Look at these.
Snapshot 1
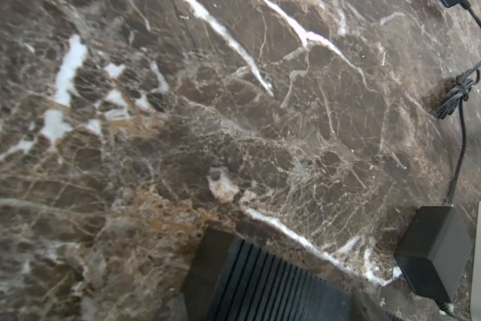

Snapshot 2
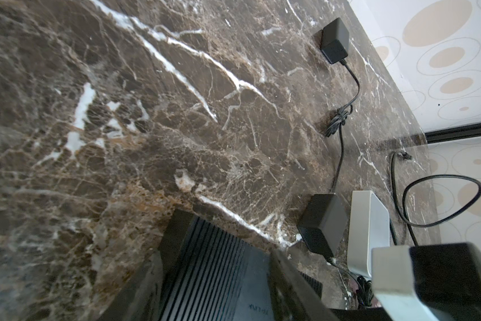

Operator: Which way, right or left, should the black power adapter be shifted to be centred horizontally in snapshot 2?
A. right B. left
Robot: B
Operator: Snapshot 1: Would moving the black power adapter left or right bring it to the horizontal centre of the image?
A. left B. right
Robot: A
